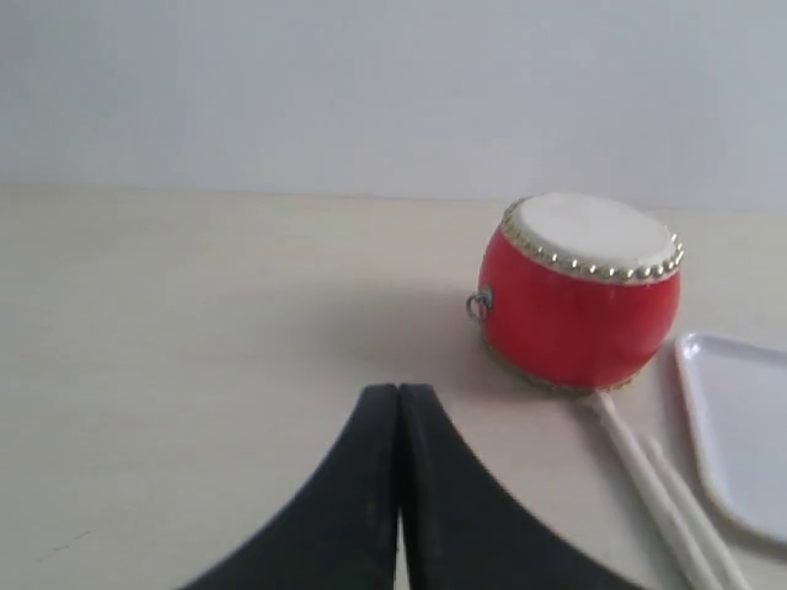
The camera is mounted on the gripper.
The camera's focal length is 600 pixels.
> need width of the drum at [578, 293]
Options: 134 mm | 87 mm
134 mm
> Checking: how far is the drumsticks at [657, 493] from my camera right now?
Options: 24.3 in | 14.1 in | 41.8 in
14.1 in
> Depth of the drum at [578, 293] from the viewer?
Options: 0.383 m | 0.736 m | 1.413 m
0.383 m
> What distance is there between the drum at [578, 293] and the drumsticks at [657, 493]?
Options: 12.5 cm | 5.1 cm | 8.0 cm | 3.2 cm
12.5 cm
